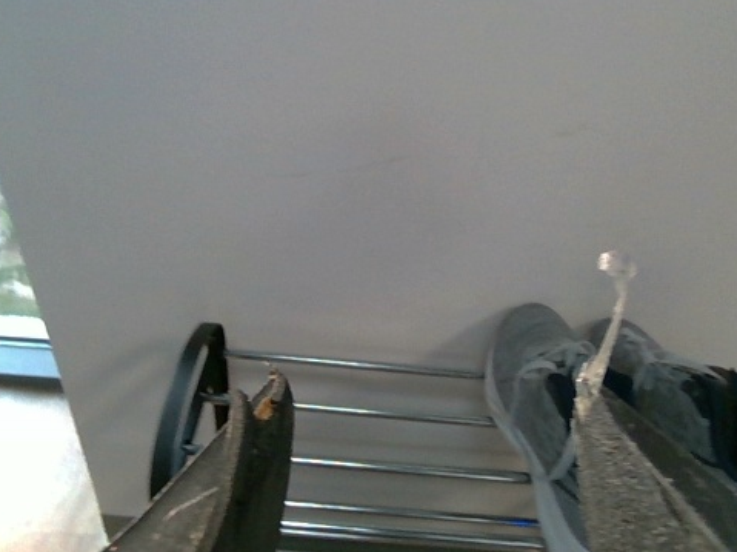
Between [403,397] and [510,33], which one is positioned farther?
[403,397]

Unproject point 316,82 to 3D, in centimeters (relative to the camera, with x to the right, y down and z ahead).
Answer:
(-4.1, -15.1, 47.7)

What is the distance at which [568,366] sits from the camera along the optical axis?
0.488 meters

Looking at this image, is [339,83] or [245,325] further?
[245,325]

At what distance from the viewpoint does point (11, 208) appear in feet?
1.773

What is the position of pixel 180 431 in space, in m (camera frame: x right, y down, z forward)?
(-0.157, 0.130, 0.515)

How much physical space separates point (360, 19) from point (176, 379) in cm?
33.9

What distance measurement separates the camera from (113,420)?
0.694 metres

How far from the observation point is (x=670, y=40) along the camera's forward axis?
453 millimetres

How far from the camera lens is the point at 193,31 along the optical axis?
45.4 centimetres

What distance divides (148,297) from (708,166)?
0.519 m

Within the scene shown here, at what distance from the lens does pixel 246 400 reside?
0.287 feet

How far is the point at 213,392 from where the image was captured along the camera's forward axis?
580 millimetres

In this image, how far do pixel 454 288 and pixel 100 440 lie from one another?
0.457m

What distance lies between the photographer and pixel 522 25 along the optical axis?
44.8 centimetres

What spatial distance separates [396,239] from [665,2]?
0.912 feet

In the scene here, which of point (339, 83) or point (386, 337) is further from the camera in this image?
point (386, 337)

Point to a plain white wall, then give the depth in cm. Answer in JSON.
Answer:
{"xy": [386, 117], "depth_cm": 49.3}
